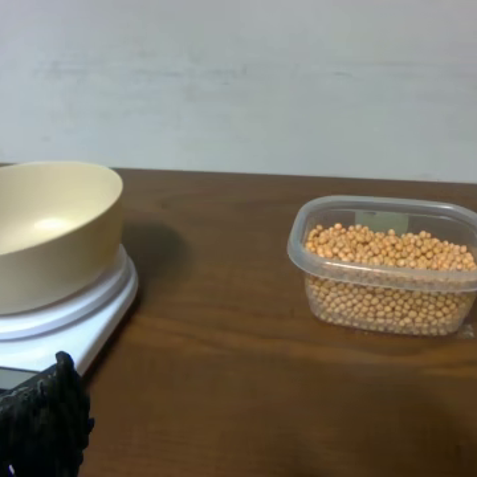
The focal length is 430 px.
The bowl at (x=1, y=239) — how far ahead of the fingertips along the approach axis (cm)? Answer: About 27.9 centimeters.
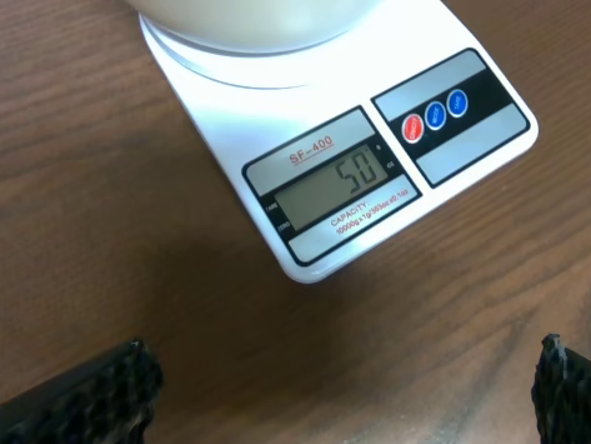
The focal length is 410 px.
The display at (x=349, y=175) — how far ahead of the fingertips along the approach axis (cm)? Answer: About 11.1 centimeters.
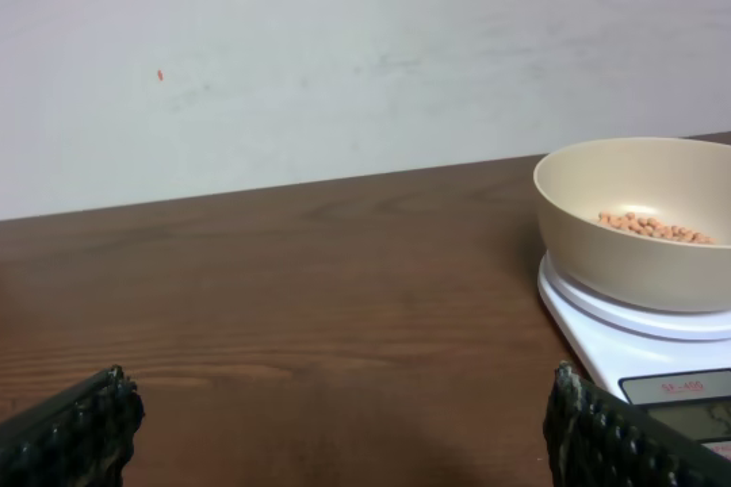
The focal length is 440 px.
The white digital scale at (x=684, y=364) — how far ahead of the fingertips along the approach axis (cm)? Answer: About 13.0 centimeters.
